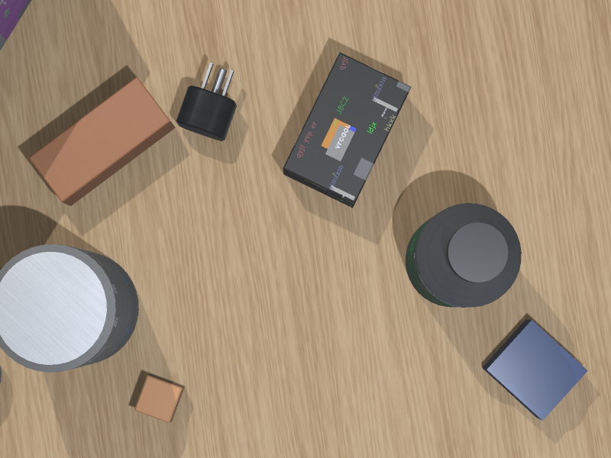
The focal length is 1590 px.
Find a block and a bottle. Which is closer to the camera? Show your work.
Block: at (535, 369), depth ~ 91.0 cm
Bottle: at (463, 256), depth ~ 79.5 cm
Compare the depths: 79.5 < 91.0
Closer to the camera: bottle
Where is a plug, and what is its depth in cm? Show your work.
Location: (208, 108)
Opposite edges: (186, 91), (235, 108)
Apparent size = sqrt((235 - 186)**2 + (108 - 91)**2) = 52 px
Physical size ~ 3.0 cm
Depth = focal length * physical size / apparent size = 1590 * 3.0 / 52 = 91.7 cm
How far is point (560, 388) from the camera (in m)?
0.909
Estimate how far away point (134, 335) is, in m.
0.936
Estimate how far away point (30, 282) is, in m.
0.816
